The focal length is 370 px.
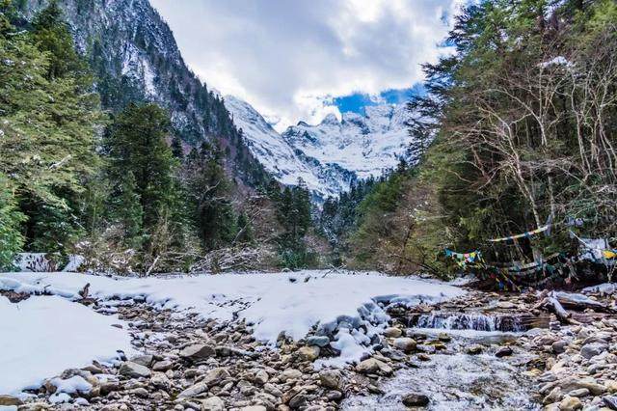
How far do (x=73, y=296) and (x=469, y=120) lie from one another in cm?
1315

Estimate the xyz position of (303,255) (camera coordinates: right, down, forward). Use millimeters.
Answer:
(-611, 5725, 42531)

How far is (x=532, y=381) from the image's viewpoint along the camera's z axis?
15.1 ft

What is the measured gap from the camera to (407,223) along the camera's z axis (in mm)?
20266

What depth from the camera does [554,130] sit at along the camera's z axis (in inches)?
473

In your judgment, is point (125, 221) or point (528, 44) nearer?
point (528, 44)

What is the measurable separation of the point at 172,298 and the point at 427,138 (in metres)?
18.3

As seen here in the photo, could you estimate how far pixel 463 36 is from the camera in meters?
21.7

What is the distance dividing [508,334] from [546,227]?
4613 mm

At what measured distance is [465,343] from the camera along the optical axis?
6402mm

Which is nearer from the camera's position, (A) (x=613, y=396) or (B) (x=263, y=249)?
(A) (x=613, y=396)

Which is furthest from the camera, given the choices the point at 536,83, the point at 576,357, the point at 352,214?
the point at 352,214

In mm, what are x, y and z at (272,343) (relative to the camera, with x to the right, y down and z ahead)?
(-567, 2168, 5781)

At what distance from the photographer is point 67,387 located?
11.9 feet

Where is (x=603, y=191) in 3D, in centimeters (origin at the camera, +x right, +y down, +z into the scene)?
(747, -35, 932)

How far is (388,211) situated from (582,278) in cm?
1695

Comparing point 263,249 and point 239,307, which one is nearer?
point 239,307

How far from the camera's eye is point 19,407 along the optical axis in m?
3.16

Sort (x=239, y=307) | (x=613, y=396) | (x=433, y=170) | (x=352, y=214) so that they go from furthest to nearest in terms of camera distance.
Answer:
(x=352, y=214)
(x=433, y=170)
(x=239, y=307)
(x=613, y=396)

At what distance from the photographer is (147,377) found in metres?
4.25

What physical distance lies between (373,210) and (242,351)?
896 inches

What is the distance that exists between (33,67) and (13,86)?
1.11 meters

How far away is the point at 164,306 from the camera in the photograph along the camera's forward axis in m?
8.42
